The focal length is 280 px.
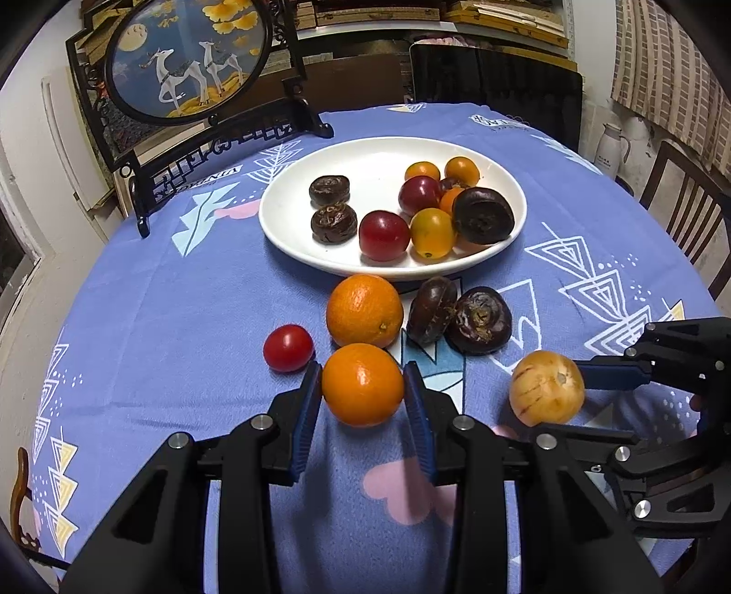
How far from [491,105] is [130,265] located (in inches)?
96.26

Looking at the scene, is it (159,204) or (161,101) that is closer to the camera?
(161,101)

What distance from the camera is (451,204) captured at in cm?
20.5

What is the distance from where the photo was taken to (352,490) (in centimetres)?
12.2

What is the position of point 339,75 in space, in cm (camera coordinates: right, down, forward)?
(-9.2, -93.8, 89.4)

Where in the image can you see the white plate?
(283, 228)

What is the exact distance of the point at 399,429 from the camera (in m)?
0.141

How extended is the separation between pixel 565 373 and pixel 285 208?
267 mm

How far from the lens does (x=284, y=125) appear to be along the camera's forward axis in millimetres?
468

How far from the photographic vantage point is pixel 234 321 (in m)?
0.204

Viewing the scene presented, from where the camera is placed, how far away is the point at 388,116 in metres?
0.515

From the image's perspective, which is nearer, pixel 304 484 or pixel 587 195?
pixel 304 484

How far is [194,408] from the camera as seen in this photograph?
158 mm

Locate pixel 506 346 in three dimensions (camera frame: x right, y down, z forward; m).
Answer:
(0.094, 0.030, 0.165)

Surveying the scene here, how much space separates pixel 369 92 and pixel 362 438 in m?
1.266

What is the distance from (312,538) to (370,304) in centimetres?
13.2

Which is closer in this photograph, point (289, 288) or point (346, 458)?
point (346, 458)

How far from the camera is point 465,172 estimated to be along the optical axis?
254 mm
